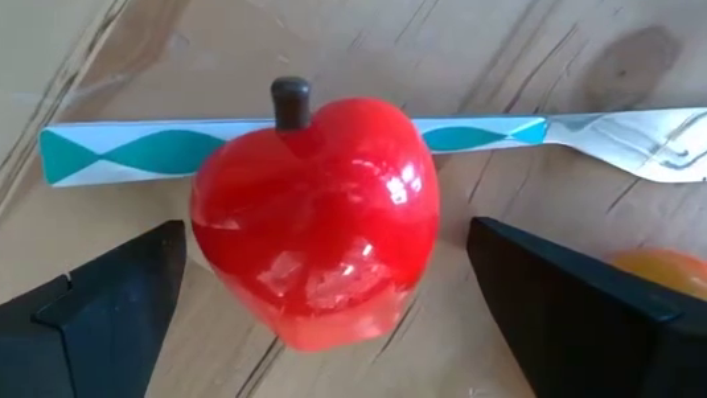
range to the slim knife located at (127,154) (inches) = 4
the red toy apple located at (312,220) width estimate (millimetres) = 50
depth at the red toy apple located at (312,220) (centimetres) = 8
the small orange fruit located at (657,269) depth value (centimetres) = 9
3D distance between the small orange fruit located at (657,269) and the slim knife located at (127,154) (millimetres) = 122
